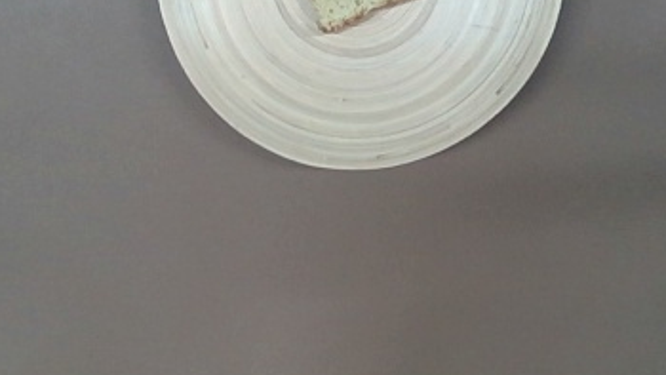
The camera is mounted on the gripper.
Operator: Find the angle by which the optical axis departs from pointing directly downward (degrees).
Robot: ~15°
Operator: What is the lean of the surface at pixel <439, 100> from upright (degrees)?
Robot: ~69°
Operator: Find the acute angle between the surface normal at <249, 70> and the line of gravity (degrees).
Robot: ~16°
